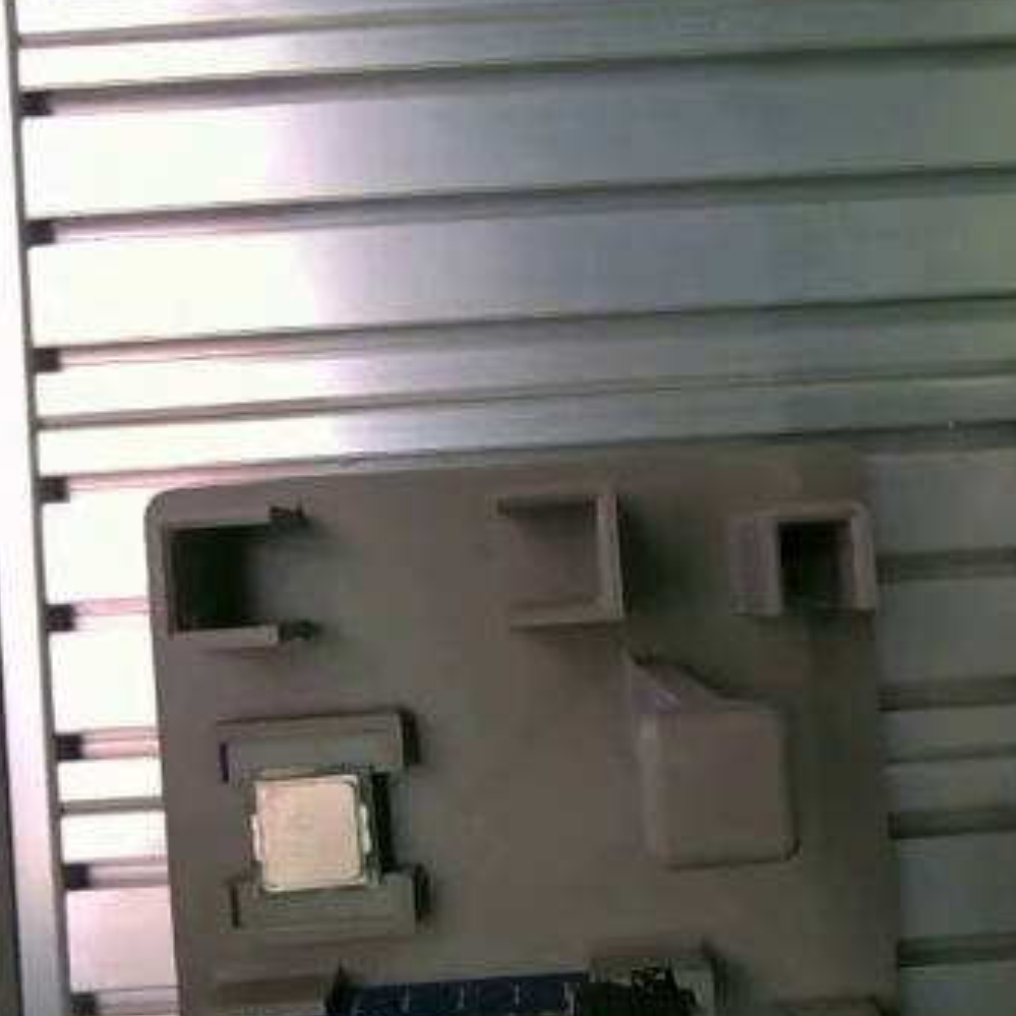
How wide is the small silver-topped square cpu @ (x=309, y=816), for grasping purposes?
3.4 cm
